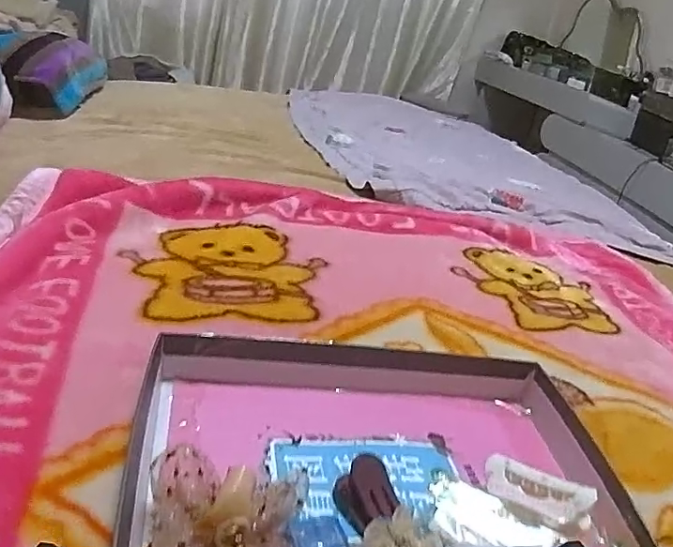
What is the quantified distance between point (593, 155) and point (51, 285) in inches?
88.10

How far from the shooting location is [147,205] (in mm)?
649

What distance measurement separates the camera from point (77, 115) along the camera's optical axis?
1.124 meters

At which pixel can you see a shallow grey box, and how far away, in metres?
(150, 400), 0.344 metres

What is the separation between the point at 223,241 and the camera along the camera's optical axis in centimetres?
62.1

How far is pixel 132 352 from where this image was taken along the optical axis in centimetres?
42.0

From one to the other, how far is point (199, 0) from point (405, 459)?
2.582 m

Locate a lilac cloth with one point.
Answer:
(456, 161)

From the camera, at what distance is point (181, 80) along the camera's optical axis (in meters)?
2.443

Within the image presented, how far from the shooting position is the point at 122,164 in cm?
85.8

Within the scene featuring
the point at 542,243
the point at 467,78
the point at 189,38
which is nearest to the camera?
the point at 542,243

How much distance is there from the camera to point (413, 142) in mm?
1357

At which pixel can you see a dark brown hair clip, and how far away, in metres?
(367, 495), 0.308 metres

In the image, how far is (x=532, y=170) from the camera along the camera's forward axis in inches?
55.23

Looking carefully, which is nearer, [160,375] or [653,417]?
[160,375]

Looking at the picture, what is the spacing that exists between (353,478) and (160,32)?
8.616 feet

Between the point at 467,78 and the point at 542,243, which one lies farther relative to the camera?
the point at 467,78

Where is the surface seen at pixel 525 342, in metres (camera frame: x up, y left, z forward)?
(-0.065, -0.191, 0.561)

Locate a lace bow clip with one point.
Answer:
[226, 531]

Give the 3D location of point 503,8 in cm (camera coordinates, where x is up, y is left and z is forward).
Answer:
(148.4, -90.6, 285.4)

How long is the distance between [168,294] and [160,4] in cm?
238.0
